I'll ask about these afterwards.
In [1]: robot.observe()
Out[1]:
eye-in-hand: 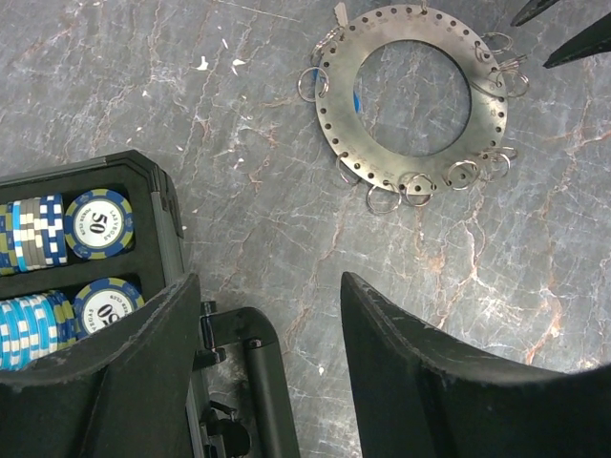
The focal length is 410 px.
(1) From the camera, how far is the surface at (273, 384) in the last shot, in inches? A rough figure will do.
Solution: ~10 inches
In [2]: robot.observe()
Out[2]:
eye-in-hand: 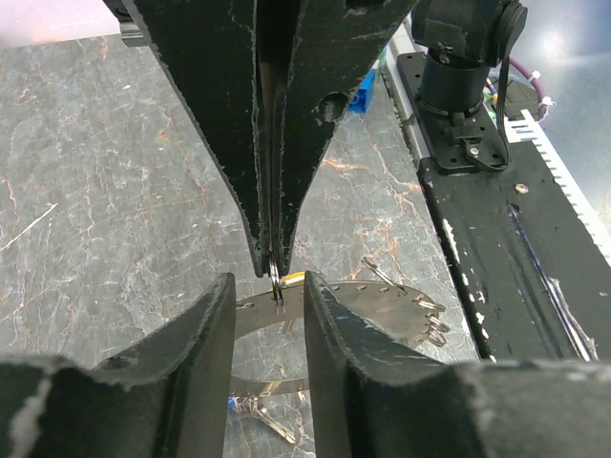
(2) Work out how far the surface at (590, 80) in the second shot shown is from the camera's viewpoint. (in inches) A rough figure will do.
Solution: ~19 inches
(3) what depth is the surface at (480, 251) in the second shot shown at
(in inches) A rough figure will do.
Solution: ~14 inches
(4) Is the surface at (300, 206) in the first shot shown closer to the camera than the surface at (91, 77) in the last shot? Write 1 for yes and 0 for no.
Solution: 1
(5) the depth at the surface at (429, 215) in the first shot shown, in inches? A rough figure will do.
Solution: ~12 inches
